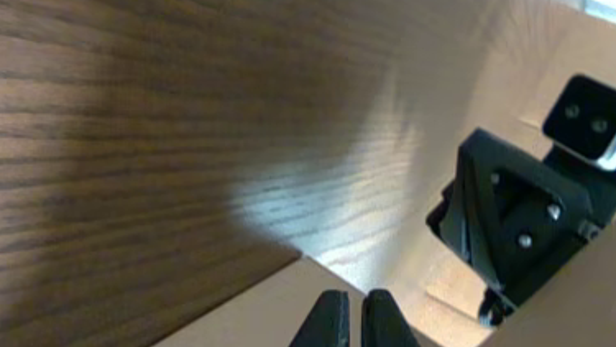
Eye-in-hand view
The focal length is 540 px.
Can you tell if the spot at (551,173) is closer to the camera than the spot at (145,290)?
Answer:
no
Is the spot at (142,194) out past 70 millimetres from the camera?
Answer:
yes
how far away is the spot at (363,237) from the camera in this shot
Give it in millimetres.
Answer:
399 millimetres
The spot at (230,316) is it farther from camera than the spot at (84,282)?
Answer:
yes
Find the real distance, not the image one, between the spot at (230,316) and the spot at (551,173). Give it in millimetres.
Answer:
159 millimetres
What's the distance from my viewpoint to the spot at (109,161) (millimetres)?
Answer:
137 millimetres
